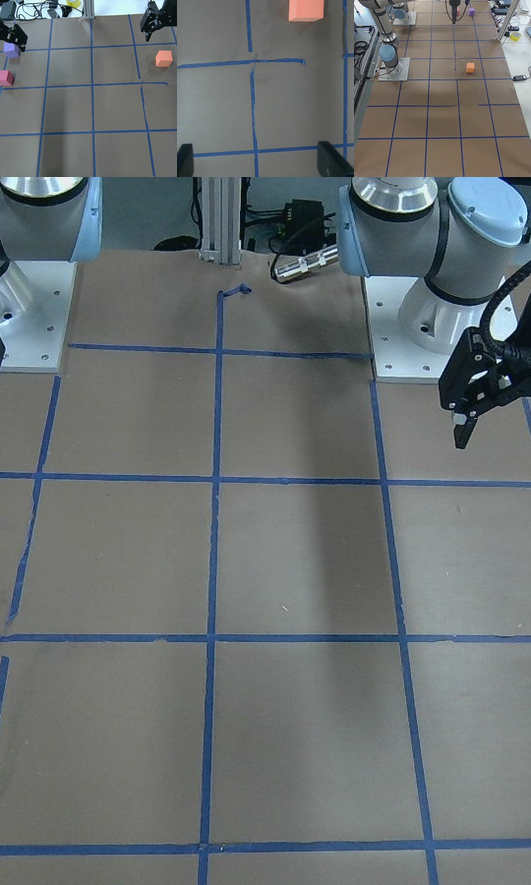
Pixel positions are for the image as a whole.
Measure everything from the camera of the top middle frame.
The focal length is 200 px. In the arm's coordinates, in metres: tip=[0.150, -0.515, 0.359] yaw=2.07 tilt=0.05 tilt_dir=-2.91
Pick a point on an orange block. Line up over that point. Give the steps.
Orange block: pixel (307, 5)
Going straight down, the gripper lands at: (242, 89)
Error right in the picture ≈ 0.140 m
Error up in the picture ≈ 0.188 m
Picture right, in the arm's axes = (cos(yaw), sin(yaw)) = (cos(2.07), sin(2.07)) = (-0.479, 0.878)
Picture up, in the arm's axes = (-sin(yaw), cos(yaw)) = (-0.878, -0.479)
Move = error right × picture right + error up × picture up = 0.140 × (-0.479, 0.878) + 0.188 × (-0.878, -0.479) = (-0.232, 0.033) m
New position = tip + move = (0.150, -0.515) + (-0.232, 0.033) = (-0.082, -0.482) m
Length of the move = √((-0.232)² + 0.033²) = 0.234 m
Already lined up (within 0.02 m)? 0.234 ≥ 0.02, so no
